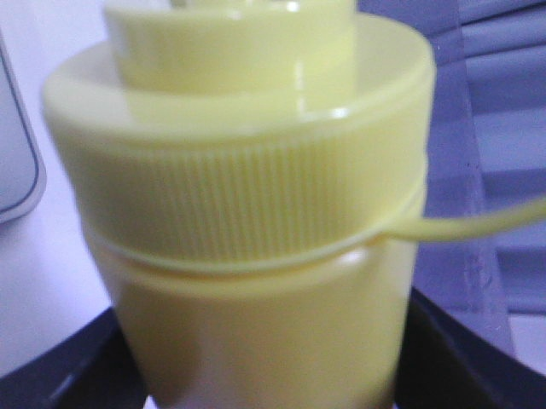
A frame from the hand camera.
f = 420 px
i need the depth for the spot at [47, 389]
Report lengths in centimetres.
6.1 cm.
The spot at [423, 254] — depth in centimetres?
48.0 cm.
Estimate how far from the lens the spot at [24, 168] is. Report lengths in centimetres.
20.3 cm.
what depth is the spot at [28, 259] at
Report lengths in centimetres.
24.0 cm.
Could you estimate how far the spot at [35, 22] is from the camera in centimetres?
25.0 cm.
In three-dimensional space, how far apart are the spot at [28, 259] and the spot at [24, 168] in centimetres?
6.4 cm.
